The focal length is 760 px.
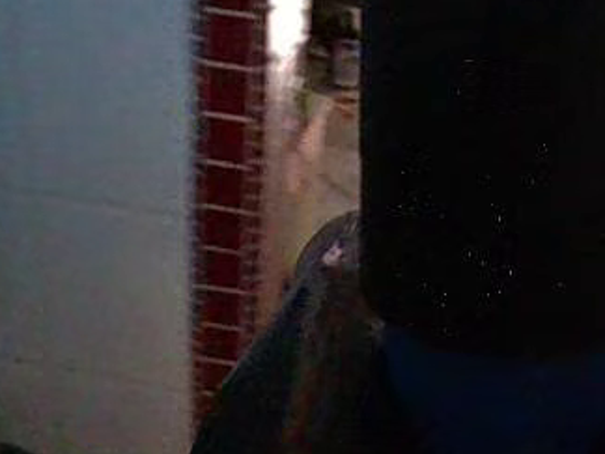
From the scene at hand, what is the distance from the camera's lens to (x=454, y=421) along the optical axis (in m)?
0.063

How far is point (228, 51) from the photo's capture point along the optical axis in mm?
674

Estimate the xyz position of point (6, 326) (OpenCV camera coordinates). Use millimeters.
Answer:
(-321, 107, 885)

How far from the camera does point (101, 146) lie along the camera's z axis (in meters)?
0.746

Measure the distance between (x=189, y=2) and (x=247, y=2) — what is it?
0.050 m

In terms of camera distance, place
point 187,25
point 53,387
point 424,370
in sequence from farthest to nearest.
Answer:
point 53,387, point 187,25, point 424,370

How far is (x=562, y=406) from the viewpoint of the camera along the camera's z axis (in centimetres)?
6.1

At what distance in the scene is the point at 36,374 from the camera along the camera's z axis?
914 millimetres

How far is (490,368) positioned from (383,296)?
1.0 cm

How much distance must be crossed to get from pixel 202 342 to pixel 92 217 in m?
0.177

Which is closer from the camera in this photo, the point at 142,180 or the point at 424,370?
the point at 424,370

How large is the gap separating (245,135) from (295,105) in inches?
4.44

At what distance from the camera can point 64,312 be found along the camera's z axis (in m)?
0.861

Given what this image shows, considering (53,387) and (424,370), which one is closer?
(424,370)

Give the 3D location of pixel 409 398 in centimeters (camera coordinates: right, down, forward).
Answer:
(0.9, 1.4, 6.4)

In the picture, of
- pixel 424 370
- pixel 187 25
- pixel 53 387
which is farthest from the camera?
pixel 53 387

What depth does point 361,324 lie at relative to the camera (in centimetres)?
6.4

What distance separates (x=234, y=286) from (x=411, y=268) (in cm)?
74.5

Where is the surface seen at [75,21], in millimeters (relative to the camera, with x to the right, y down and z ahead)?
(-197, -181, 688)

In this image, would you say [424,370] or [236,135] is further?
[236,135]

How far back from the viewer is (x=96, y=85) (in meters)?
0.714

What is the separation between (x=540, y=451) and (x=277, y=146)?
700 mm

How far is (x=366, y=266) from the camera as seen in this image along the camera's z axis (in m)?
0.064
